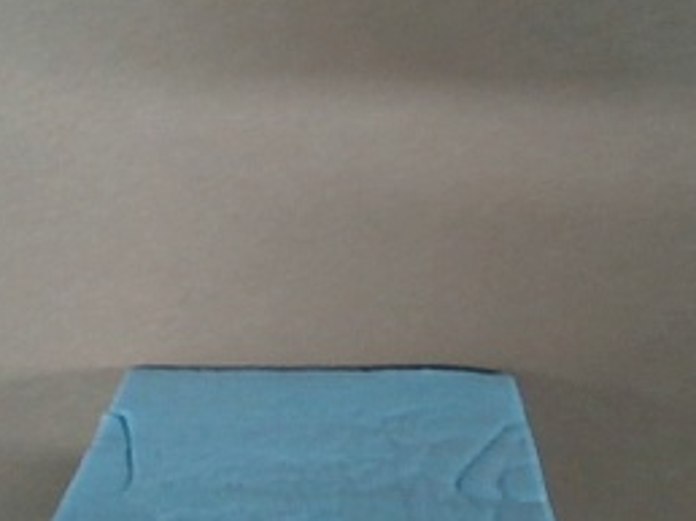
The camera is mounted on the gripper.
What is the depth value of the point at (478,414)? 147 millimetres
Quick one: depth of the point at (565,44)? 143 millimetres
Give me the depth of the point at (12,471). 164 millimetres
